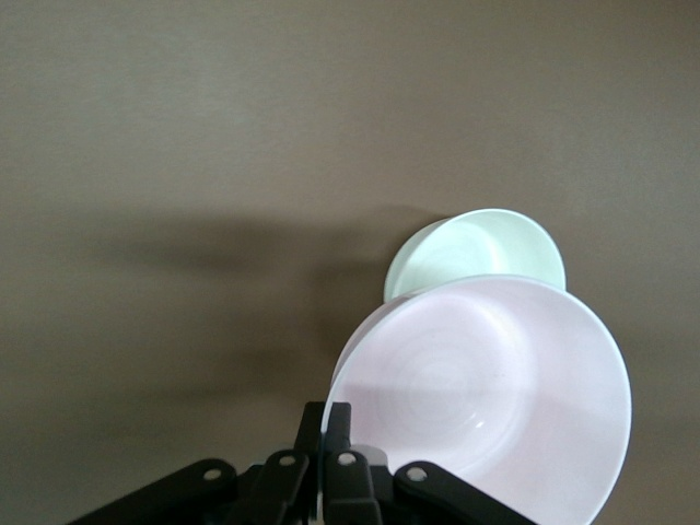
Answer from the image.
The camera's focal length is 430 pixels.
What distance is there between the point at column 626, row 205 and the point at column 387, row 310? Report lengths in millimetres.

~273 millimetres

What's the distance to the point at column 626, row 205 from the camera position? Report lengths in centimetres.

~32.9 centimetres

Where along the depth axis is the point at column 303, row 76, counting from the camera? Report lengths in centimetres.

~24.2 centimetres

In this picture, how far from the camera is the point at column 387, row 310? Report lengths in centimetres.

~15.7 centimetres

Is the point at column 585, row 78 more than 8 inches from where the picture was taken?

yes

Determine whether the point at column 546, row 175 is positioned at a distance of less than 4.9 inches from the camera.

no

